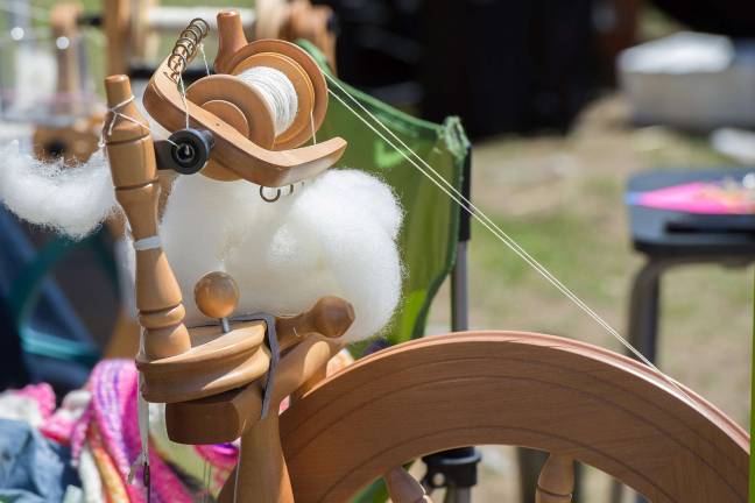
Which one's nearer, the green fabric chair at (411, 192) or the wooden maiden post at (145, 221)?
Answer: wooden maiden post
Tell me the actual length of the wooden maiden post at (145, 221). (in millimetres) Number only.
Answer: 236
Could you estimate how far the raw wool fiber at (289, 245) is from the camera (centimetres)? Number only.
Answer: 143.1
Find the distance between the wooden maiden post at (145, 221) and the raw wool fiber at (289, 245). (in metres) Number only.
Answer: 0.163
